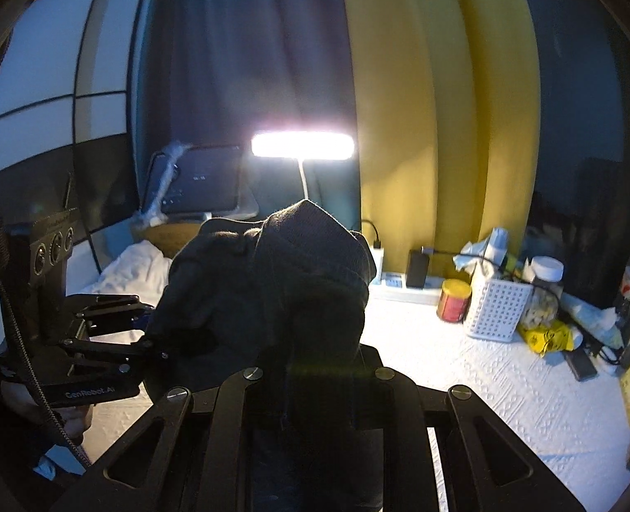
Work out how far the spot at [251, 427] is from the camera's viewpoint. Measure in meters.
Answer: 0.06 m
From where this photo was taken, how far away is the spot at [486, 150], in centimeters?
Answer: 33 cm
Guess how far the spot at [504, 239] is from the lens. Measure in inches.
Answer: 13 in
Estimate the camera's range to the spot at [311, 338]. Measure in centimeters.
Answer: 9 cm
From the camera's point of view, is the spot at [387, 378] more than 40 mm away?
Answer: yes
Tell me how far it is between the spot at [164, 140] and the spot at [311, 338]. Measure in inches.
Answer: 29 in
